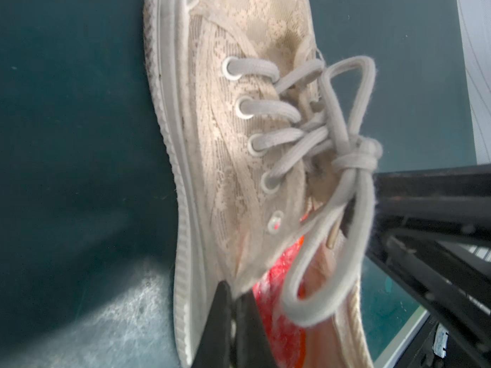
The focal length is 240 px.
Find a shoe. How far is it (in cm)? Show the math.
Location: (269, 160)
Opposite edges: (172, 168), (381, 152)
Apparent size = sqrt((381 - 172)^2 + (168 - 152)^2) = 210 px
True size ≈ 9.0 cm
Distance from the camera = focal length * true size / apparent size = 240 * 9.0 / 210 = 10.3 cm
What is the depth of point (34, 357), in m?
0.10
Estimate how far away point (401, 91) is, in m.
0.27
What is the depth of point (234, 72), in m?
0.11
